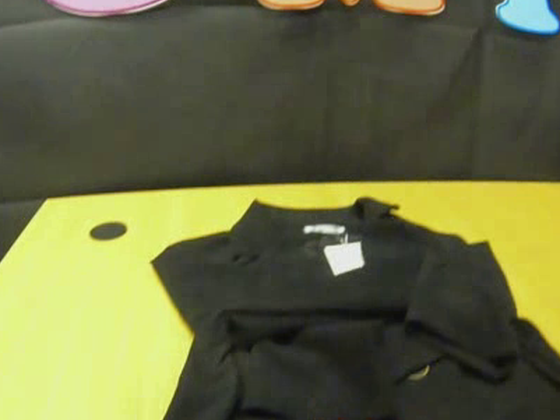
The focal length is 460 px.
(1) Nearer to camera: the yellow wooden table at (x=14, y=364), or the spot at pixel (x=66, y=4)?
Solution: The yellow wooden table at (x=14, y=364), it seems.
(2) How do the spot at pixel (x=151, y=43) and the black garment at (x=266, y=406) compare, which is closer to the camera?
Solution: The closer one is the black garment at (x=266, y=406).
(3) I want to know how far the spot at pixel (x=210, y=53) is from the camera. Roughly is fine.
Solution: Close to 66 cm.
(4) How far off is the spot at pixel (x=423, y=222) from whoever took this picture? Roughly is fine.
Solution: Its depth is about 62 cm.
(5) is the spot at pixel (x=436, y=316) behind the spot at pixel (x=479, y=261) depth-wise
Write 1 for yes and 0 for no.
Solution: 0
(6) Let me know the depth of the spot at pixel (x=278, y=295). Roughly is fine.
Solution: I'd estimate 37 cm.
(7) The black garment at (x=266, y=406) to the yellow wooden table at (x=14, y=364), how far? Roughly is fine.
Solution: It comes to 22 cm.
